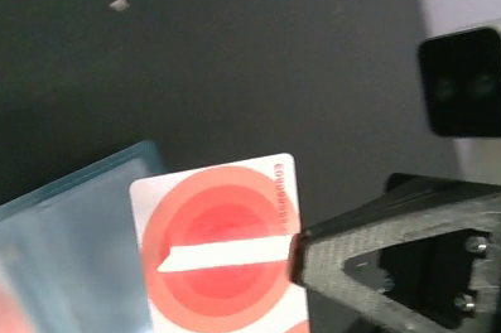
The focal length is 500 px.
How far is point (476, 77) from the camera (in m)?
0.186
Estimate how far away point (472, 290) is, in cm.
17.1
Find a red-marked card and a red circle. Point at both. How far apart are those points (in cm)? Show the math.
Red-marked card: pixel (229, 310), depth ≈ 15.8 cm
Red circle: pixel (220, 203), depth ≈ 15.1 cm
Difference across the image ≈ 3.4 cm
Depth difference = 15.8 − 15.1 = 0.7 cm
Total distance = √(difference across the image² + depth difference²) = √(3.4² + 0.7²) = 3.5 cm
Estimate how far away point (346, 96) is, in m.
0.401
